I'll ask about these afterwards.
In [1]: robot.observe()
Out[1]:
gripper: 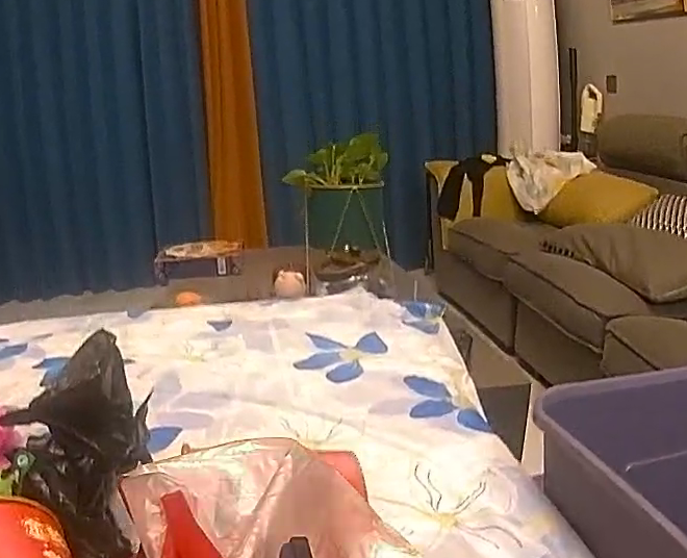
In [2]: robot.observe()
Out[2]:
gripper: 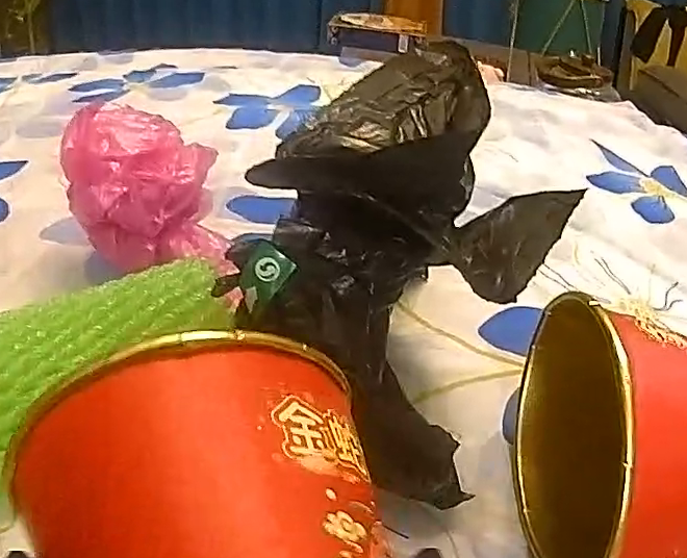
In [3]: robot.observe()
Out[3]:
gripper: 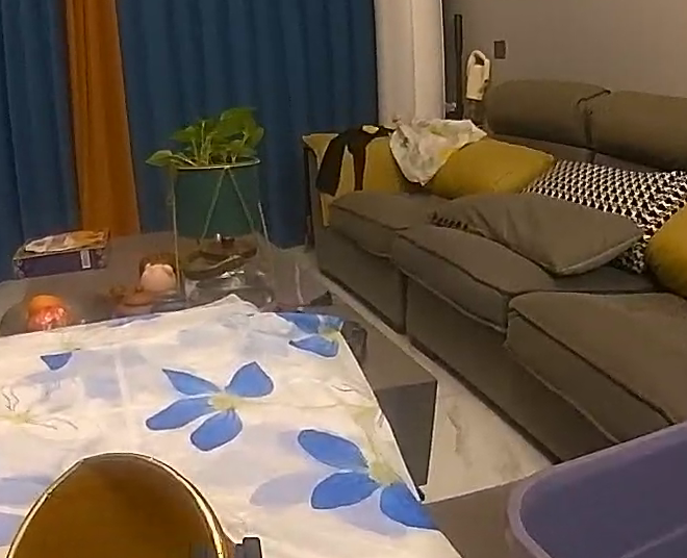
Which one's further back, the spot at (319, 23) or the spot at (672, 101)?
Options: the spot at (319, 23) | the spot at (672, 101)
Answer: the spot at (319, 23)
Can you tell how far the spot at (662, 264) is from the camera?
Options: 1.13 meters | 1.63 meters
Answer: 1.63 meters
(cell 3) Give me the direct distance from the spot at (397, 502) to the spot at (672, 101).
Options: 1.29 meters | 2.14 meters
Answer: 2.14 meters
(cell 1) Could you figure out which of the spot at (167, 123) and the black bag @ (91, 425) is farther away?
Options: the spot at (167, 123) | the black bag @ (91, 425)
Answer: the spot at (167, 123)
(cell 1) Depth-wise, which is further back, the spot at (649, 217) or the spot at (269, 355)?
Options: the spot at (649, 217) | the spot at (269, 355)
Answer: the spot at (649, 217)
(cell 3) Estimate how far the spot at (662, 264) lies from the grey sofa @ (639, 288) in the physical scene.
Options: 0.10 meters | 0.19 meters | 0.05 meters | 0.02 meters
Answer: 0.10 meters
